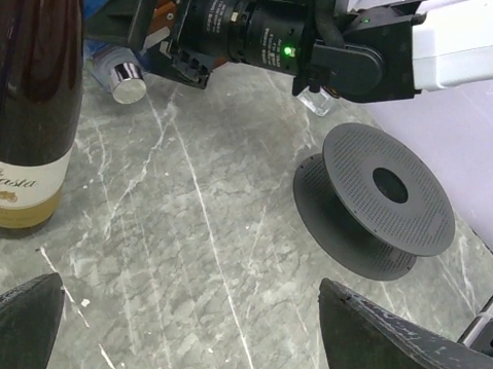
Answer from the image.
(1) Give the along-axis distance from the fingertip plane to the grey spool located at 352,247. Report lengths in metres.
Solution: 0.255 m
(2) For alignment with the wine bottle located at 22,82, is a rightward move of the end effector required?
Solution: no
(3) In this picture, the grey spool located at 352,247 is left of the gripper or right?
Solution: right
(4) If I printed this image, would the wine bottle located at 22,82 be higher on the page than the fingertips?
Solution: yes
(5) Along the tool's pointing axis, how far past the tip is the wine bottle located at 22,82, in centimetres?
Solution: 14.5 cm
